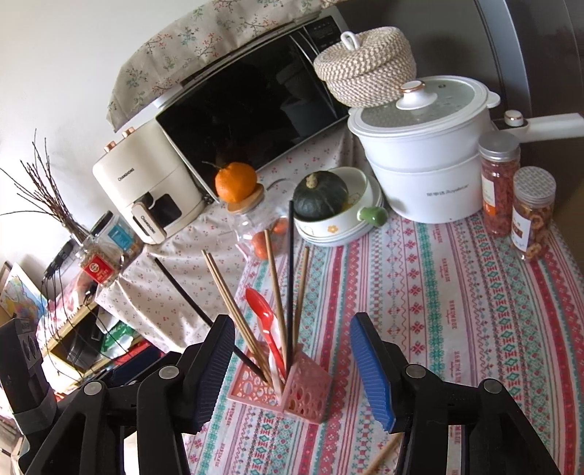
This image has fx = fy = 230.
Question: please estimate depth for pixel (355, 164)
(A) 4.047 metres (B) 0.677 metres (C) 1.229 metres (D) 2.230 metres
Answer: (B) 0.677 metres

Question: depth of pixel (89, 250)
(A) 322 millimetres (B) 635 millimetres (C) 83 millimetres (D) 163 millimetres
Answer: (B) 635 millimetres

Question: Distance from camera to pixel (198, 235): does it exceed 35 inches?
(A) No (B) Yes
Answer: (A) No

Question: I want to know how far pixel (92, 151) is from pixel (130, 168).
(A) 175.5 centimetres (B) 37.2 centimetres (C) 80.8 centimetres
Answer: (B) 37.2 centimetres

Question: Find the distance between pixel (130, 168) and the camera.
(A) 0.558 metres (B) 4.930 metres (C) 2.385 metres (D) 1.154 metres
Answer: (A) 0.558 metres

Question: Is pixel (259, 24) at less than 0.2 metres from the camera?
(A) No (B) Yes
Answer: (A) No

